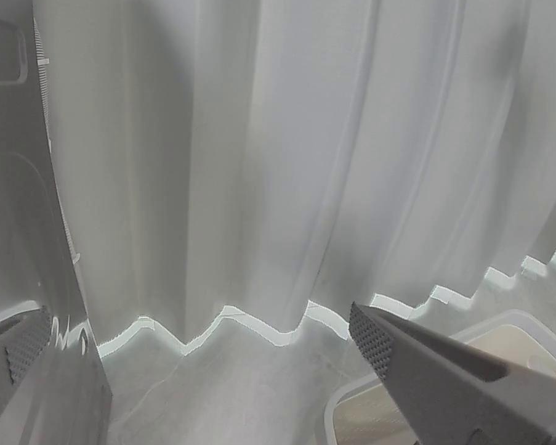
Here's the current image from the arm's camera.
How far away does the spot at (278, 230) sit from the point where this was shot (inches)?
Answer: Approx. 25.1 in
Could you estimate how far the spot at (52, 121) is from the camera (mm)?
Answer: Approx. 333 mm
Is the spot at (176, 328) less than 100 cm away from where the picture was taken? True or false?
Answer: True
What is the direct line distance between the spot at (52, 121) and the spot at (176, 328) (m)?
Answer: Approx. 0.511 m
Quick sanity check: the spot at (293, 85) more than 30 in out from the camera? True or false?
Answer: False
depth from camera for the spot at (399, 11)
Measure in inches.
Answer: Approx. 18.3 in
